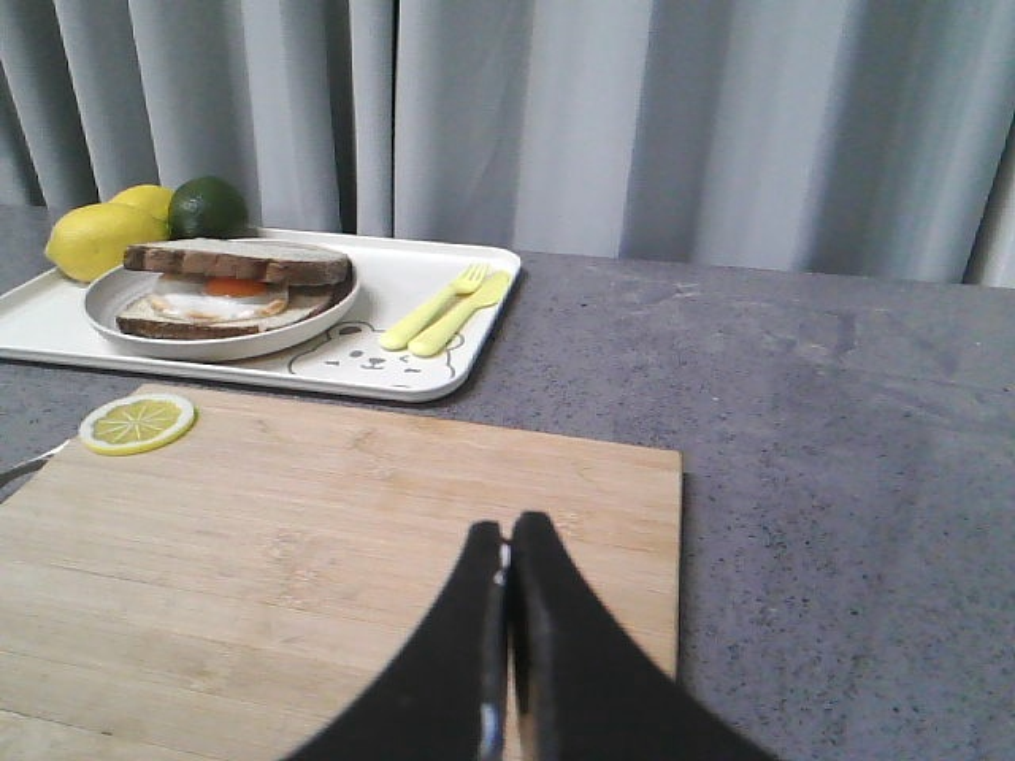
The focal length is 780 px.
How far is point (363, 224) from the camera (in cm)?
78.3
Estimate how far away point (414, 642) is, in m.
0.080
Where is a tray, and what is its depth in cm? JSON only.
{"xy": [43, 325], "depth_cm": 58.4}
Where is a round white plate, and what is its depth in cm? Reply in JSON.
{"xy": [107, 297], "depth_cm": 59.9}
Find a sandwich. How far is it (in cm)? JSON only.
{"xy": [216, 289], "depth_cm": 57.4}
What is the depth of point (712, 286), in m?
0.682
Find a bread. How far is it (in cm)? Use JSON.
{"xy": [265, 260], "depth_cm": 55.8}
